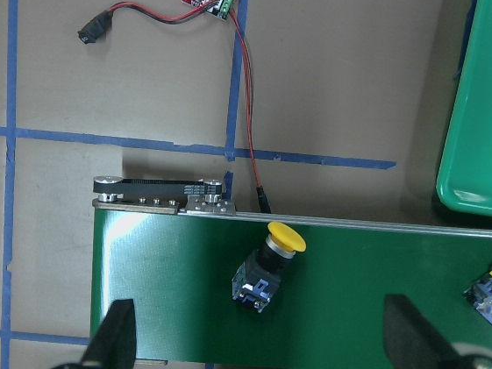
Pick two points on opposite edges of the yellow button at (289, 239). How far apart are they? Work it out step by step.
Actual span ≈ 3.9 cm
Endpoints: (267, 225), (305, 250)
Span in pixels = √((305 - 267)² + (250 - 225)²) = 45 px
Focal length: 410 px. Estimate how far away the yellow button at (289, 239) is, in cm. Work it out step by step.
Depth = focal length × actual span / span in pixels = 410 × 3.9 / 45 = 35.5 cm
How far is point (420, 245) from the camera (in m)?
0.384
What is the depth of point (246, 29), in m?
0.430
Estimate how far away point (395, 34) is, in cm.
43.3
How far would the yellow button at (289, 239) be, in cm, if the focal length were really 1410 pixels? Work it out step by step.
Depth = focal length × actual span / span in pixels = 1410 × 3.9 / 45 = 122.2 cm
